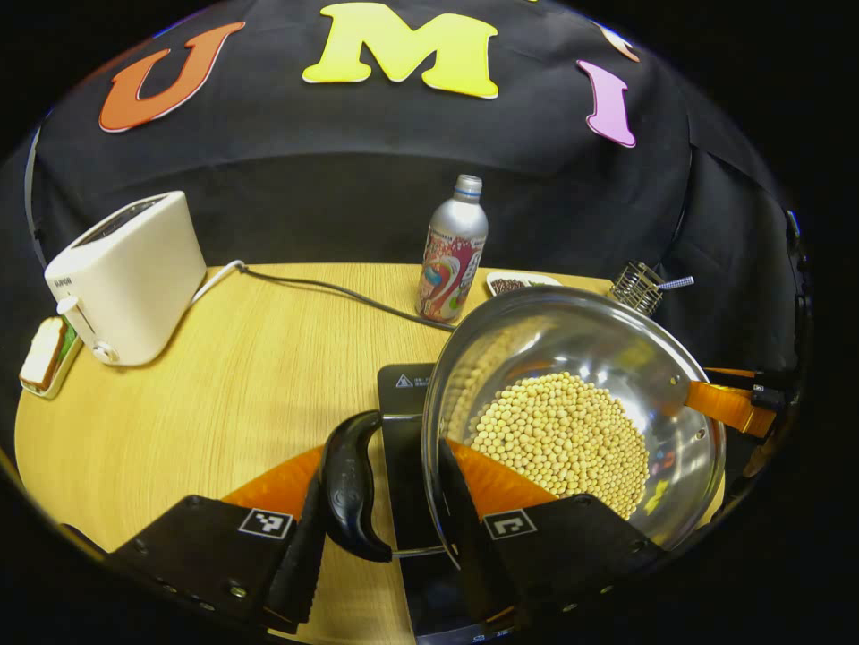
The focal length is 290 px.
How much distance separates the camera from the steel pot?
Roughly 0.199 metres.
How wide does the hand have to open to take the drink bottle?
Close to 0.059 metres.
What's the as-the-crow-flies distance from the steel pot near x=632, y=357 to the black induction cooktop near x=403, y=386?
Straight line: 0.215 metres.
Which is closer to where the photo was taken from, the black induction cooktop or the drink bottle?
The nearer one is the black induction cooktop.
